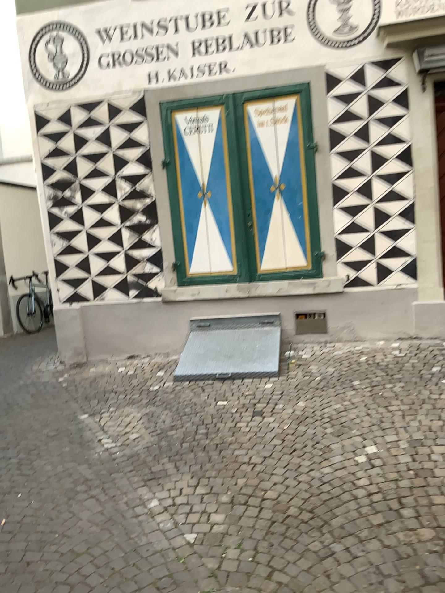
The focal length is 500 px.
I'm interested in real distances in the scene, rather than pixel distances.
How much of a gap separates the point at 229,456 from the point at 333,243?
2.63 metres

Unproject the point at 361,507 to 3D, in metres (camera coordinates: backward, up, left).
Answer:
(-2.46, -1.05, -0.68)

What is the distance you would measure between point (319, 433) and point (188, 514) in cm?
108

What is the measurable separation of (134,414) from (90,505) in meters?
1.26

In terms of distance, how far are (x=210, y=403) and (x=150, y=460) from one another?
0.91m

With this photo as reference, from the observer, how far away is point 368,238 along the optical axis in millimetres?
4902

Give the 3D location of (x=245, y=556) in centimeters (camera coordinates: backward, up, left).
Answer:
(-223, -117, -10)

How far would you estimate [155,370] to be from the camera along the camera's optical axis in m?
5.00

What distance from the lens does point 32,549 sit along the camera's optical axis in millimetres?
2354

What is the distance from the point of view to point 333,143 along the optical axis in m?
4.94

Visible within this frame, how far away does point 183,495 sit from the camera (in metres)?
2.76

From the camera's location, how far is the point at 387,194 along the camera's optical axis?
16.0ft

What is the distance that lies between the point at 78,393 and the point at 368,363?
2617 millimetres

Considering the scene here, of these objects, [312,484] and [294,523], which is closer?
[294,523]

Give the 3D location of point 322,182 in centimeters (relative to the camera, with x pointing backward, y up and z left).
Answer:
(-493, 111, -98)

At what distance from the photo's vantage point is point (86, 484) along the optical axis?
295cm

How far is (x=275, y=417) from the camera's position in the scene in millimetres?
3598

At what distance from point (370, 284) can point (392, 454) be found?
2.36 meters

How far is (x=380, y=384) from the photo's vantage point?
152 inches
